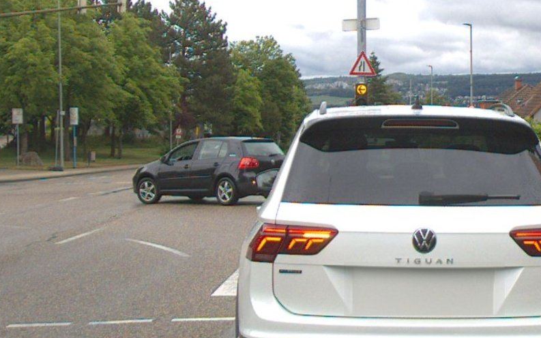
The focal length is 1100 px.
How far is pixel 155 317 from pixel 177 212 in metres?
13.2

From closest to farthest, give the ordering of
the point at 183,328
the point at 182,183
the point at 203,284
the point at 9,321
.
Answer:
the point at 183,328, the point at 9,321, the point at 203,284, the point at 182,183

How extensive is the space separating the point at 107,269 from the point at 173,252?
164 cm

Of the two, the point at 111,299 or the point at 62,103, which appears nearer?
the point at 111,299

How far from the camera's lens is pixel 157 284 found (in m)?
11.8

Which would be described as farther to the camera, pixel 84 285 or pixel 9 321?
pixel 84 285

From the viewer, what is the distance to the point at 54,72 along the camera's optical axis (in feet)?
190

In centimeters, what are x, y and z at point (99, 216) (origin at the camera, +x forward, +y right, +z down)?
(2244, -336, 88)

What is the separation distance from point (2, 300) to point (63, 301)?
2.67 feet

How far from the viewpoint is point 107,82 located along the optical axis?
66.4 meters

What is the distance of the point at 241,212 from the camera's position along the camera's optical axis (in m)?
22.2

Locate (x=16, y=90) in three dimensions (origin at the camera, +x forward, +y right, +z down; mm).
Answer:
(58591, -12930, -3844)

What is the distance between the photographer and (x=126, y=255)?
1466 cm

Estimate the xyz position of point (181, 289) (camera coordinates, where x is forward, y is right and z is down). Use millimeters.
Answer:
(11132, -864, 1131)

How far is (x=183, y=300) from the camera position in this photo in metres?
10.4

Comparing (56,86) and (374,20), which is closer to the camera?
(374,20)

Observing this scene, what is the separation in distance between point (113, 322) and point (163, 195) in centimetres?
1725

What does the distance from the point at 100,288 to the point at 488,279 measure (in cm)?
720

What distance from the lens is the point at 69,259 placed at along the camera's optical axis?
14.5 metres

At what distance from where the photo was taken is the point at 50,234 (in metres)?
18.5

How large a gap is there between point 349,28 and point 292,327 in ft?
97.2

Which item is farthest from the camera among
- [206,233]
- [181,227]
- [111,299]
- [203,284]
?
[181,227]

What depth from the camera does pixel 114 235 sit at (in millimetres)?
17604
